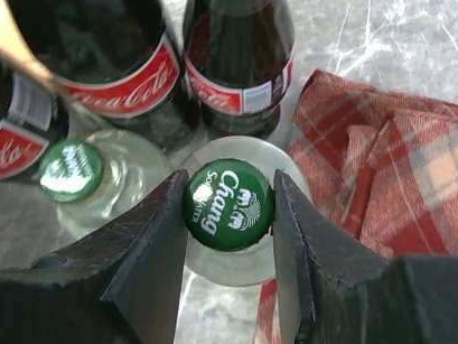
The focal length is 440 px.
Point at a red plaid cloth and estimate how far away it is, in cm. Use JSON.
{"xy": [418, 175], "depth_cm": 31.1}
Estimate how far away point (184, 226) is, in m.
0.141
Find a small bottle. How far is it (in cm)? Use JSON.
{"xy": [229, 201], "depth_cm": 12.8}
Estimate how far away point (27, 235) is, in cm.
33.7
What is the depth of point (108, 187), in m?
0.192
